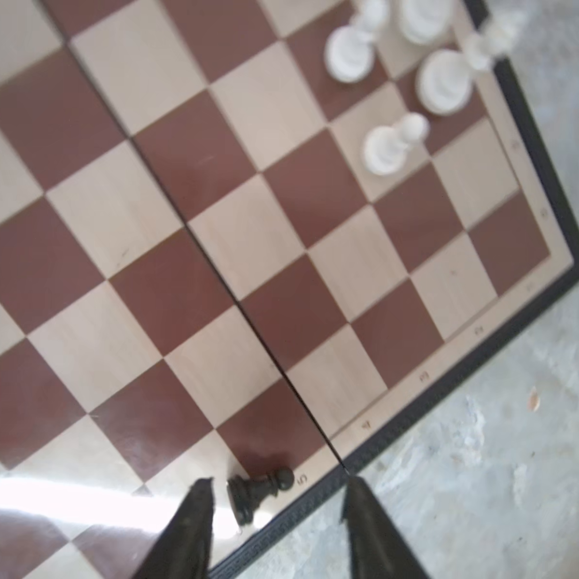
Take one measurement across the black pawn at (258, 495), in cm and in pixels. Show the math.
Actual size ≈ 2.3 cm
Endpoints: (230, 503), (292, 486)
Size in pixels = √((292 - 230)² + (503 - 486)²) = 64 px
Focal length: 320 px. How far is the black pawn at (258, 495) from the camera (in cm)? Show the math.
Distance from the camera = focal length × actual size / size in pixels = 320 × 2.3 / 64 = 11.5 cm
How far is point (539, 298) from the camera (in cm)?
14.6
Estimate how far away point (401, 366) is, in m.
0.135
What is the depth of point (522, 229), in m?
0.141
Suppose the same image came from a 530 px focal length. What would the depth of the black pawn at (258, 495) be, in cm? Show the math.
Distance from the camera = focal length × actual size / size in pixels = 530 × 2.3 / 64 = 19.0 cm
